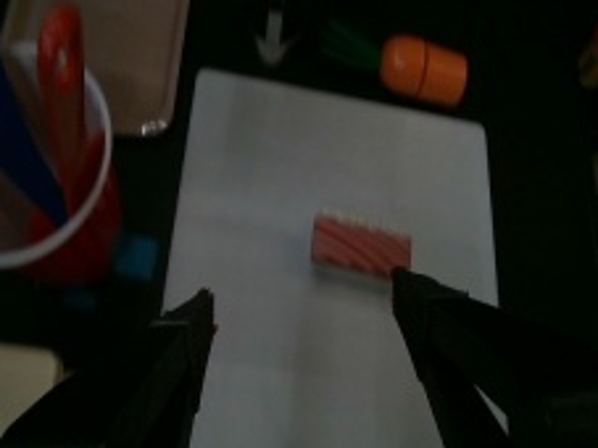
From one end to the other, the assembled salmon sushi is roughly 7.3 cm.
The assembled salmon sushi seen at (356, 246) and the white cutting board seen at (275, 446) are 12.2 cm apart.
Along the camera's viewing axis, the white cutting board is 29.4 cm out.
